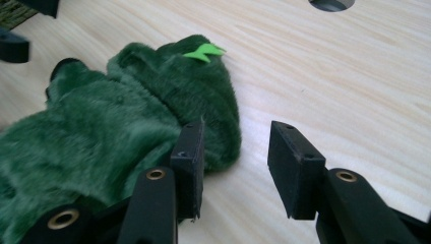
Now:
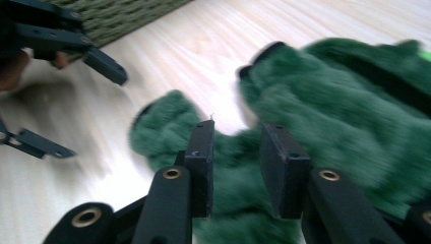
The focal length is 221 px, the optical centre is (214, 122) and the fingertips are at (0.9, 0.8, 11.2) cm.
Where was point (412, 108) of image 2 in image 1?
[159, 105]
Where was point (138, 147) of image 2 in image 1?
out of view
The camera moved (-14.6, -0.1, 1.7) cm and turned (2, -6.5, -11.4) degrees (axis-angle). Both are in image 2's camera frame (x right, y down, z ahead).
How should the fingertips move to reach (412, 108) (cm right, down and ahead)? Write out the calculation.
In image 1: (159, 105)
Lens distortion: small
Corrected for the turn = (159, 105) rotated by (-2, 6.5, 11.4) degrees = (189, 105)
Shift in x = 189 - 412 = -223 px
Pixels from centre = 189 - 214 = -25 px
Depth = (focal length * move right - pixels from centre * move ahead) / shift = (221 * (-14.6) - (-25) * 1.7) / (-223) = (-3226.6 - (-42.5)) / (-223) = -3184.1 / (-223) = 14.3 cm
Right of the camera = (x - centre x) * depth / focal length = (412 - 214) * 14.3 / 221 = 12.8 cm
Down from the camera = (y - centre y) * depth / focal length = (108 - 122) * 14.3 / 221 = -0.9 cm
From the fingertips = (right, down, depth) - fingertips = (12.8, -0.9, 14.3) - (0.9, 0.8, 11.2) = (11.9, -1.7, 3.1) cm
Between the fingers? no
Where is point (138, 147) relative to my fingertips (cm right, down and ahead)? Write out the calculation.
In image 1: out of view, so can't triangulate
Estimated depth ~ 17.3 cm
Right of the camera = (x - centre x) * depth / focal length = (138 - 214) * 17.3 / 221 = -5.9 cm
Down from the camera = (y - centre y) * depth / focal length = (147 - 122) * 17.3 / 221 = 2.0 cm
From the fingertips = (right, down, depth) - fingertips = (-5.9, 2.0, 17.3) - (0.9, 0.8, 11.2) = (-6.8, 1.2, 6.1) cm
Between the fingers? no
